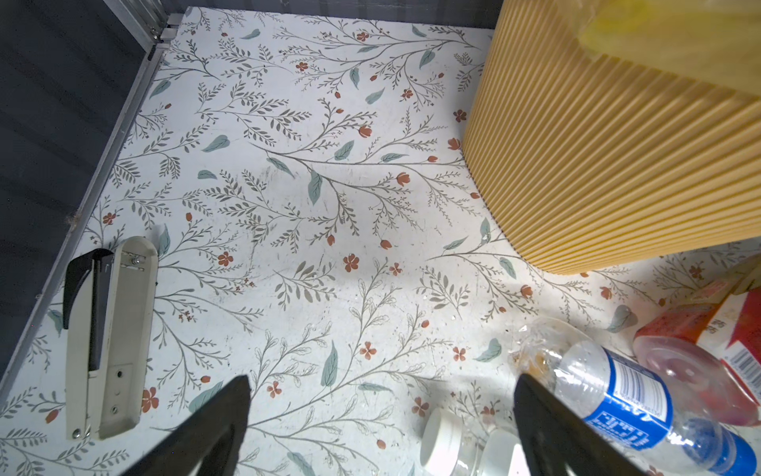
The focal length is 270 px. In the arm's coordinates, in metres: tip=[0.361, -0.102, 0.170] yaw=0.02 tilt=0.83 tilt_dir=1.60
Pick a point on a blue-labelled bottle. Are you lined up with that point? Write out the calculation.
Blue-labelled bottle: at (625, 396)
Where the gripper would land if it went straight down: (380, 366)
Error right in the picture ≈ 0.165 m
Error up in the picture ≈ -0.015 m
Picture right, in the arm's axes = (cos(yaw), sin(yaw)) = (cos(0.02), sin(0.02)) = (1.000, 0.020)
Picture up, in the arm's axes = (-sin(yaw), cos(yaw)) = (-0.020, 1.000)
Move = error right * picture right + error up * picture up = 0.165 * (1.000, 0.020) + (-0.015) * (-0.020, 1.000) = (0.165, -0.012) m
Goal = tip + move = (0.361, -0.102) + (0.165, -0.012) = (0.526, -0.114) m
Length of the move = sqrt(0.165^2 + (-0.012)^2) = 0.165 m
Lined up (within 0.02 m)? 0.165 >= 0.02, so no
